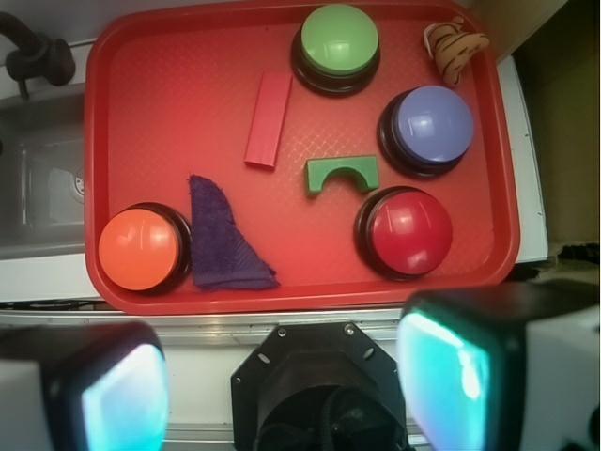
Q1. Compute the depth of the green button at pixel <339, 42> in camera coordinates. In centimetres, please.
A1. Approximately 27.6 centimetres.

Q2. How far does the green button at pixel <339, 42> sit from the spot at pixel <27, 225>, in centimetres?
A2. Approximately 35.0 centimetres.

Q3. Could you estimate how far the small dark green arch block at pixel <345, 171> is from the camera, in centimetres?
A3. Approximately 27.8 centimetres.

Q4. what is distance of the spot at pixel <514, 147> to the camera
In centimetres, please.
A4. Approximately 31.2 centimetres.

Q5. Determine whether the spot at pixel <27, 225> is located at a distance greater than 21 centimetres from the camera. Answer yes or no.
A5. Yes.

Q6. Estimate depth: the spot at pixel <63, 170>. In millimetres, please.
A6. Approximately 296 millimetres.

